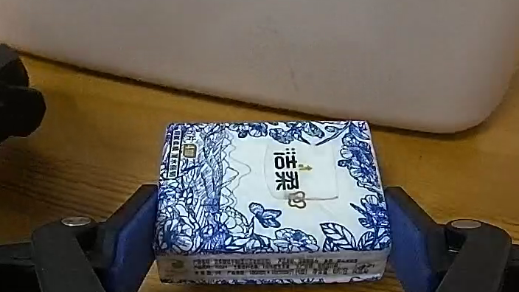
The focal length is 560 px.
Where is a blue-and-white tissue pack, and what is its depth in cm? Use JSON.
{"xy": [270, 195], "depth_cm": 13.0}
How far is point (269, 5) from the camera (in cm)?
18.6
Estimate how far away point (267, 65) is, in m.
0.205
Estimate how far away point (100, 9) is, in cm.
19.9
